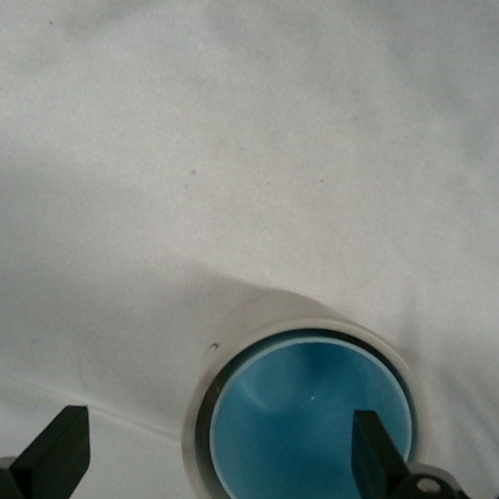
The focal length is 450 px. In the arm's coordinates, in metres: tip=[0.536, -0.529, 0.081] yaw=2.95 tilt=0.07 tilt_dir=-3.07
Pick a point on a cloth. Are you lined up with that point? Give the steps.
Cloth: at (222, 152)
Where the gripper would land: (222, 430)
Error right in the image ~ 0.004 m
Error up in the image ~ 0.115 m
Image right, in the arm's axes = (cos(yaw), sin(yaw)) = (cos(2.95), sin(2.95)) = (-0.982, 0.190)
Image up, in the arm's axes = (-sin(yaw), cos(yaw)) = (-0.190, -0.982)
Move = error right * image right + error up * image up = 0.004 * (-0.982, 0.190) + 0.115 * (-0.190, -0.982) = (-0.026, -0.112) m
New position = tip + move = (0.536, -0.529) + (-0.026, -0.112) = (0.510, -0.641) m
Length of the move = sqrt((-0.026)**2 + (-0.112)**2) = 0.115 m
Lined up (within 0.02 m)? 0.115 >= 0.02, so no
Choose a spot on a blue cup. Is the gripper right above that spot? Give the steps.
Blue cup: at (305, 440)
Where the gripper would land: (222, 430)
Error right in the image ~ 0.039 m
Error up in the image ~ -0.028 m
Image right, in the arm's axes = (cos(yaw), sin(yaw)) = (cos(2.95), sin(2.95)) = (-0.982, 0.190)
Image up, in the arm's axes = (-sin(yaw), cos(yaw)) = (-0.190, -0.982)
Move = error right * image right + error up * image up = 0.039 * (-0.982, 0.190) + (-0.028) * (-0.190, -0.982) = (-0.033, 0.035) m
New position = tip + move = (0.536, -0.529) + (-0.033, 0.035) = (0.503, -0.494) m
Length of the move = sqrt((-0.033)**2 + 0.035**2) = 0.048 m
Lined up (within 0.02 m)? 0.048 >= 0.02, so no
